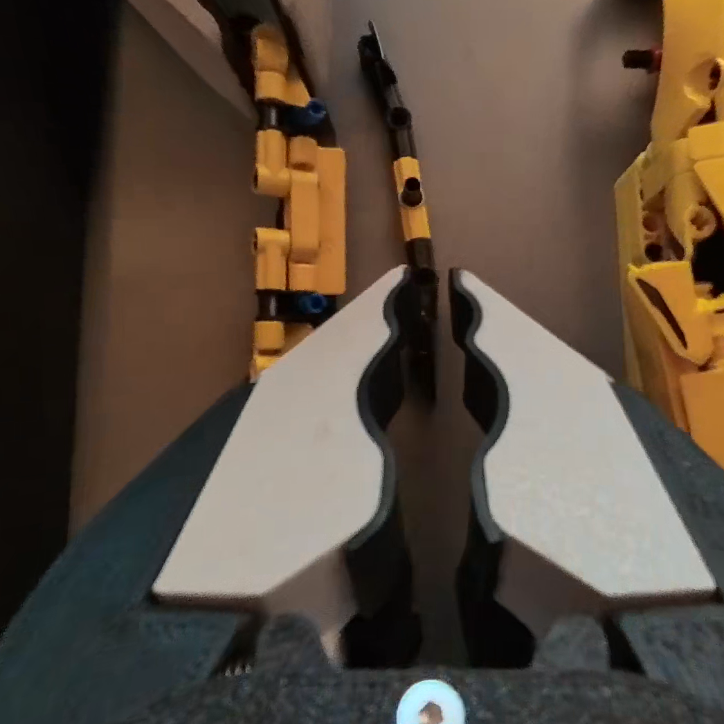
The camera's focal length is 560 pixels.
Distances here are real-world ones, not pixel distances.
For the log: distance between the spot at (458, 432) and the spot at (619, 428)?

7.4 cm

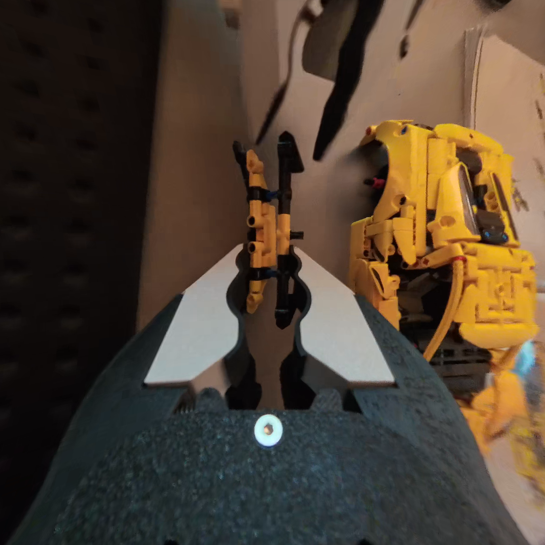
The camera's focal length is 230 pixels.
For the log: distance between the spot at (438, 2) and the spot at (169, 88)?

28.3 cm

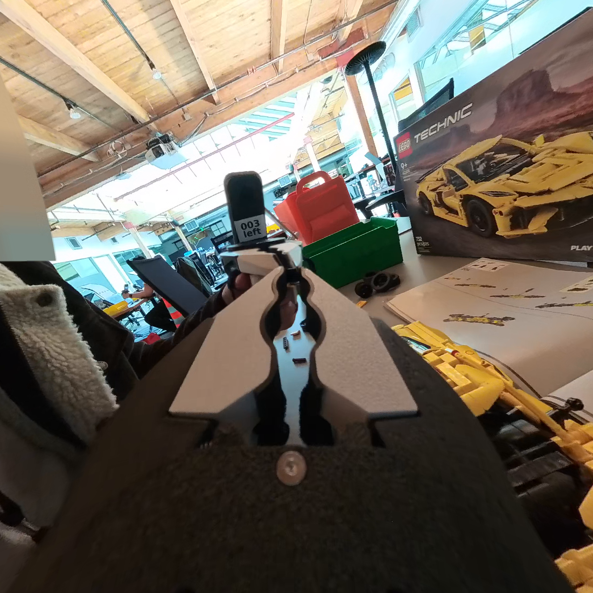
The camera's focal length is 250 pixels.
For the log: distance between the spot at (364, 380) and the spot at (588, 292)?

33.9 cm

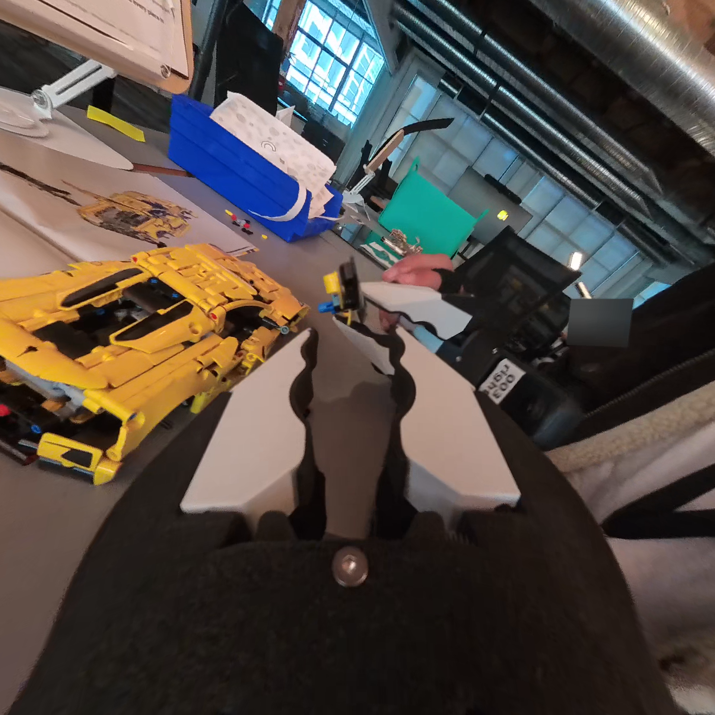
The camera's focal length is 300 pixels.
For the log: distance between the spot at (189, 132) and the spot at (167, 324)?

52.4 cm

